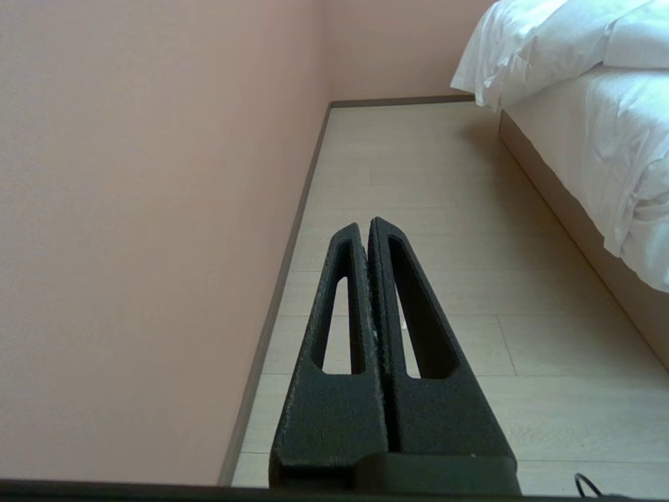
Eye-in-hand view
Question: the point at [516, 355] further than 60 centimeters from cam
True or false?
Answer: true

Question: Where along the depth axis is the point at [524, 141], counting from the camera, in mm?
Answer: 1845 millimeters

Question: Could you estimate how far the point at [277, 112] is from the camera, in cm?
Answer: 132.4 centimeters

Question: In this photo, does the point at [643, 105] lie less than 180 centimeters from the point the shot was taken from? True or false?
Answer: true

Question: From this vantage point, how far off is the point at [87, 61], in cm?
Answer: 45.1 centimeters

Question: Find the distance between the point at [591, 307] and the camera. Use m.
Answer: 1.149 meters

